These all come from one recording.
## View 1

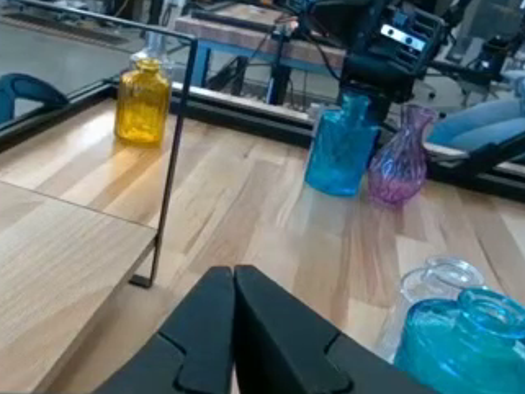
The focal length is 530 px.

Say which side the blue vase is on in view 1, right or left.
right
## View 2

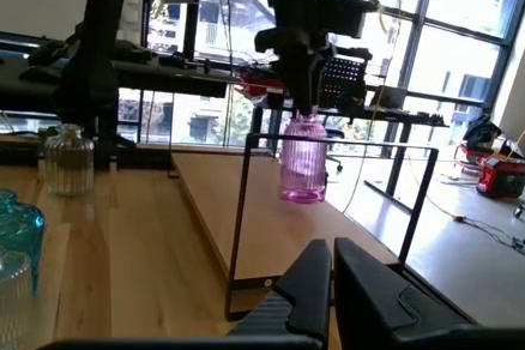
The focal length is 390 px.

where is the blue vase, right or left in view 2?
left
